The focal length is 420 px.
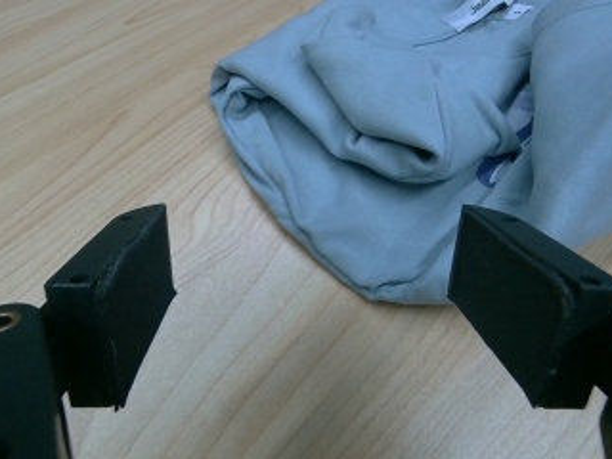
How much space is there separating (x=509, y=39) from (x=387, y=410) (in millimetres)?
184

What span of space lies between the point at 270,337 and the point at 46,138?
142 mm

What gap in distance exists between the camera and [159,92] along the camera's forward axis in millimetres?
202

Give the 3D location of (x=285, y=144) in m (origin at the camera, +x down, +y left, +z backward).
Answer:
(-0.037, 0.009, -0.180)

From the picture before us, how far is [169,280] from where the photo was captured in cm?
10.1

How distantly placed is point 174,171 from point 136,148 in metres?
0.024

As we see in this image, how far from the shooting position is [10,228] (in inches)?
6.31

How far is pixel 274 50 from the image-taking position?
0.182m

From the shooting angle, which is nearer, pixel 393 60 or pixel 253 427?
pixel 253 427

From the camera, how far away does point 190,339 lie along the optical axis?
0.457 feet

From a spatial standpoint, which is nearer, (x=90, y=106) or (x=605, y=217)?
(x=605, y=217)

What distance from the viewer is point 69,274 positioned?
6.9 cm

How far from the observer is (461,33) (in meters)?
0.215

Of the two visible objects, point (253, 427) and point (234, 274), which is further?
point (234, 274)

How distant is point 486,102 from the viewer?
172 millimetres

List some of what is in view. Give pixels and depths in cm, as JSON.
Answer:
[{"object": "shirt", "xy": [408, 115], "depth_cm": 15.2}]

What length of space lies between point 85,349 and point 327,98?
13.7cm

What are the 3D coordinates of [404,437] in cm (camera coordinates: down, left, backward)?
(6.2, -2.9, -12.6)
